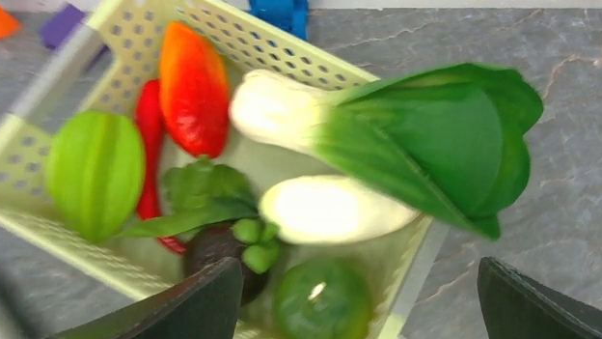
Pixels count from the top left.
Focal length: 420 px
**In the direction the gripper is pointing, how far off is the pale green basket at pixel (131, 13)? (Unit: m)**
approximately 0.239 m

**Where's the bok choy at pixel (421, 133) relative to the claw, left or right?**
right

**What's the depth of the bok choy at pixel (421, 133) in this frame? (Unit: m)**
approximately 0.228 m

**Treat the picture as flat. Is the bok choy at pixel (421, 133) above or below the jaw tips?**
above

